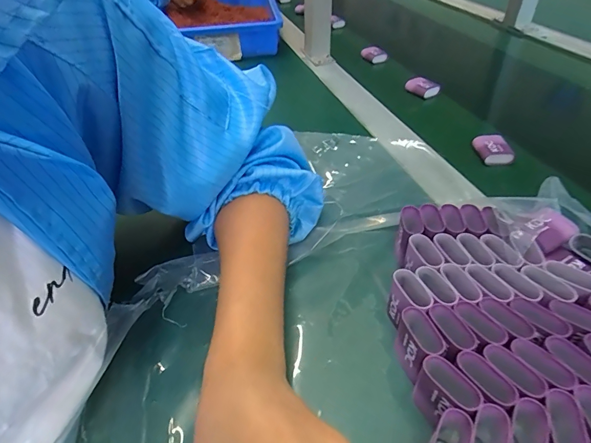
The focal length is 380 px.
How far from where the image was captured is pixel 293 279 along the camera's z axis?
331 mm

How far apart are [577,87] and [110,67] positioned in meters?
0.72

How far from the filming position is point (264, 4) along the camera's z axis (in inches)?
35.38

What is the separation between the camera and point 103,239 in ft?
0.70

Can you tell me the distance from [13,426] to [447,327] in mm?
256

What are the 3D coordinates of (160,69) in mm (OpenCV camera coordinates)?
(-83, -93, 233)

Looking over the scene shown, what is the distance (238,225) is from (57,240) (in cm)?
13.2

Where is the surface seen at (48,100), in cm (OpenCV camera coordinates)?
(-11.4, -5.6, 17.4)

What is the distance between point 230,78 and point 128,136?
10.0 centimetres

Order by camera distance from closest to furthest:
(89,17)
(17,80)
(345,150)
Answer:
(17,80), (89,17), (345,150)

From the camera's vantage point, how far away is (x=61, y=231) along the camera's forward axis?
0.19 meters

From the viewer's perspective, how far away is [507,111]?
2.810 ft

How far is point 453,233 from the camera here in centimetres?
30.2

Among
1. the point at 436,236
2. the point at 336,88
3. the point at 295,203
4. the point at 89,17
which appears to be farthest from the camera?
the point at 336,88

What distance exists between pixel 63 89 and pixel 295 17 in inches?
36.20

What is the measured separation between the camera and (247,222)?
0.30 m

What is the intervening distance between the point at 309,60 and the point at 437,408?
64.5 cm

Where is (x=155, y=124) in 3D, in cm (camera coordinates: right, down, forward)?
(-9.2, -6.3, 24.8)

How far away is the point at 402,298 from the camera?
0.26m

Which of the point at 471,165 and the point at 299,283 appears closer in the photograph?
the point at 299,283

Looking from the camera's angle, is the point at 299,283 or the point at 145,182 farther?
the point at 299,283

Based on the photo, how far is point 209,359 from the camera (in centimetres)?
21.5

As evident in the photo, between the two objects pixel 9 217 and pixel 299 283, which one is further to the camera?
pixel 299 283
